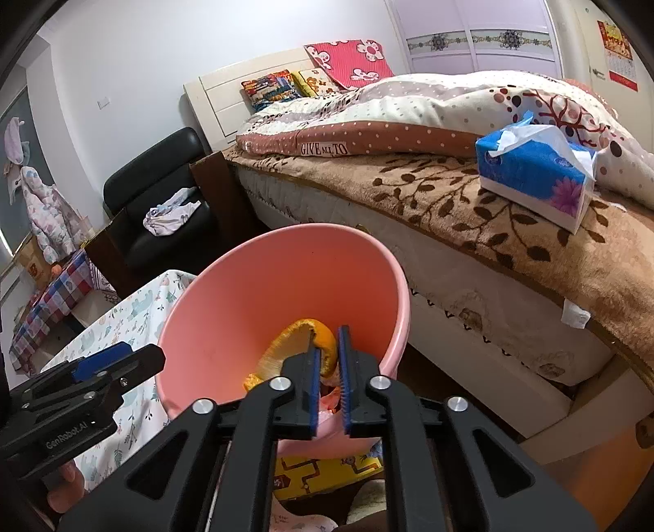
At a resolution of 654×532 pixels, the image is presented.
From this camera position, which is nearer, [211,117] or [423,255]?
[423,255]

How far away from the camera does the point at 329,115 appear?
2.011ft

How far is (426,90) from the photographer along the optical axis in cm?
37.1

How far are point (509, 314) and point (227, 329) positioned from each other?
347 mm

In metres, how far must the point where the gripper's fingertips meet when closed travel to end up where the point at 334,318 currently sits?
0.17

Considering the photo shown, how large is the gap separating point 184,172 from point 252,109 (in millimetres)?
658

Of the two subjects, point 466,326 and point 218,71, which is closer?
point 466,326

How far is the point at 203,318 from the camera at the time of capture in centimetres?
24.6

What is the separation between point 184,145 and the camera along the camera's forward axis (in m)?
1.35

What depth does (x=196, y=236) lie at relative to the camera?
44.46 inches

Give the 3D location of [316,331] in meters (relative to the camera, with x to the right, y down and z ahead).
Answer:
(-0.006, 0.028, 0.114)

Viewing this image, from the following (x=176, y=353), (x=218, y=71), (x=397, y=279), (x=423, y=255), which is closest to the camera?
(x=397, y=279)

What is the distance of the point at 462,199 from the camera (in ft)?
0.87

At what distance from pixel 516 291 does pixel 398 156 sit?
29.2cm

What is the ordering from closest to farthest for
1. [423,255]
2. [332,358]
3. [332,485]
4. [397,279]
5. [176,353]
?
1. [332,358]
2. [397,279]
3. [176,353]
4. [332,485]
5. [423,255]

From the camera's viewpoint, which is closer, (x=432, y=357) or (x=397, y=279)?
(x=397, y=279)

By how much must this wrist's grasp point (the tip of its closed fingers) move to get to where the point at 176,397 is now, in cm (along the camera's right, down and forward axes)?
(-12.2, 6.5, 2.7)

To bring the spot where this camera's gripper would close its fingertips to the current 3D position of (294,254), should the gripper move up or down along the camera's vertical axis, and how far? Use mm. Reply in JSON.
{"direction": "up", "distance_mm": 53}

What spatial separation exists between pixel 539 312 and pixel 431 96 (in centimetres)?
40.1

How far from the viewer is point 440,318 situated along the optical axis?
40.6 centimetres

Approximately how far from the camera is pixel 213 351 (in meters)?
0.25

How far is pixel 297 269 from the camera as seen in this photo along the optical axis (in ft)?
0.92

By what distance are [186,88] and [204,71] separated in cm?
22.7

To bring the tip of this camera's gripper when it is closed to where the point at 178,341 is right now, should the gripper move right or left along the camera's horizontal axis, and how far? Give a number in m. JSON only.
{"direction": "left", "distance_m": 0.148}

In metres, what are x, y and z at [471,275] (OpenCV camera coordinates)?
(0.184, 0.007, 0.287)

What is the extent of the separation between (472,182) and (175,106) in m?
1.97

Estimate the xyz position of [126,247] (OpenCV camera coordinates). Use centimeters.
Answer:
(-108.8, -11.9, 103.4)
